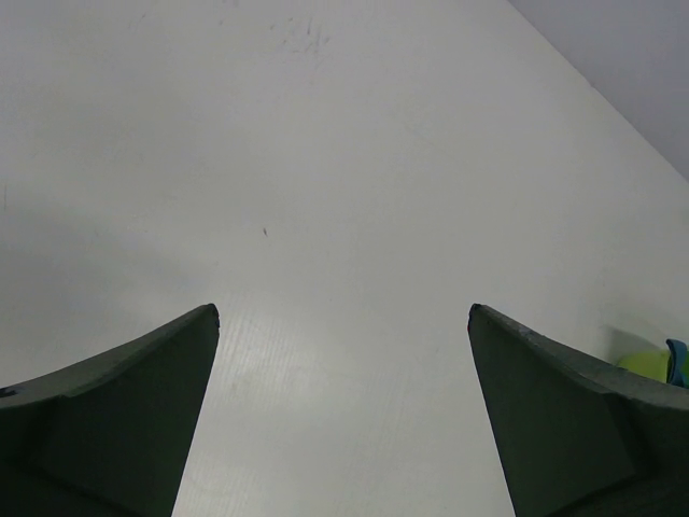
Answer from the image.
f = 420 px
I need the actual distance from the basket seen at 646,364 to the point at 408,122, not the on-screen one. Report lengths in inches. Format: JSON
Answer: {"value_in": 19.0}
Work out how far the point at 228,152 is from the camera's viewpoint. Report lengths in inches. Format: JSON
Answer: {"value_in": 14.1}
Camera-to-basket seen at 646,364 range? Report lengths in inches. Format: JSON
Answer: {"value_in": 23.3}
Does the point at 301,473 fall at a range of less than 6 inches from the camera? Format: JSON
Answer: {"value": false}
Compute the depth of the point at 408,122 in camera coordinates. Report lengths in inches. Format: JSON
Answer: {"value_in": 18.1}
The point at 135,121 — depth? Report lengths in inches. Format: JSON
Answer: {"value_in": 12.7}
